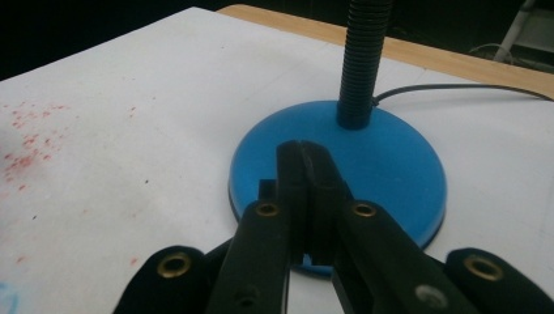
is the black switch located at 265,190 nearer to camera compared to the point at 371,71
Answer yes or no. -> Yes.
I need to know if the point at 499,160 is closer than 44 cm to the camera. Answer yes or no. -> Yes.
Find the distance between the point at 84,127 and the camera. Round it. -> 26 cm.
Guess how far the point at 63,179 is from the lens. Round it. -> 22 cm.
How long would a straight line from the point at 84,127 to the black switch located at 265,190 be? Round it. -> 25 cm.
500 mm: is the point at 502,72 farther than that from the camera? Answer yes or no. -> No.
